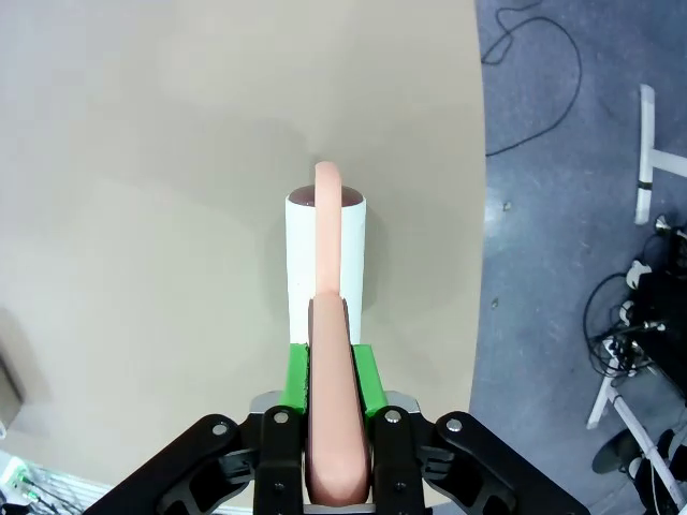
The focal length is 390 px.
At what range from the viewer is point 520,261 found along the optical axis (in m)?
1.075

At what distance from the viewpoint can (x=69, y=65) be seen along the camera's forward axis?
0.211m

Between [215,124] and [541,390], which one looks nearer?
[215,124]

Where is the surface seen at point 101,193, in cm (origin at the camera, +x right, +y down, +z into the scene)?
(-18.2, -5.2, 24.9)

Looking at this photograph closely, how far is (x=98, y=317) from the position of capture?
0.950 ft

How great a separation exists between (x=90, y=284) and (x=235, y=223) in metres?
0.147

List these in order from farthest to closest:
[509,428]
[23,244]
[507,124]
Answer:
1. [509,428]
2. [507,124]
3. [23,244]

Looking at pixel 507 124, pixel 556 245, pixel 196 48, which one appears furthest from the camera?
pixel 556 245

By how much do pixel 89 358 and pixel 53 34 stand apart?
0.289 meters

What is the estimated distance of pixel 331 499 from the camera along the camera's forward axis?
0.286ft

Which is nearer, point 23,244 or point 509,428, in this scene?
point 23,244

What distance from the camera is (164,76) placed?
21.9cm

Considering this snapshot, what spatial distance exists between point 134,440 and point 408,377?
0.298 metres

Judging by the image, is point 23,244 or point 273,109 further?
point 23,244

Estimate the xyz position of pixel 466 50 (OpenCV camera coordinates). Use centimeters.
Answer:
(7.6, -13.3, 21.1)

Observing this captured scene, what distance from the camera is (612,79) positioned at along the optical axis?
0.864 m

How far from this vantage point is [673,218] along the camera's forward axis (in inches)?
39.41

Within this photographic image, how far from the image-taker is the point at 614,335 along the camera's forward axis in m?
1.093

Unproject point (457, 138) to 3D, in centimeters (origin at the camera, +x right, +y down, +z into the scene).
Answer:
(7.2, -7.9, 23.3)

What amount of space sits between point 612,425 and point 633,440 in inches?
5.36

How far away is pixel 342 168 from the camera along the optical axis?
24.2cm

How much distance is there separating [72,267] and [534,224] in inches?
43.04

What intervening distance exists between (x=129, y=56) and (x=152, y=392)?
0.932 feet
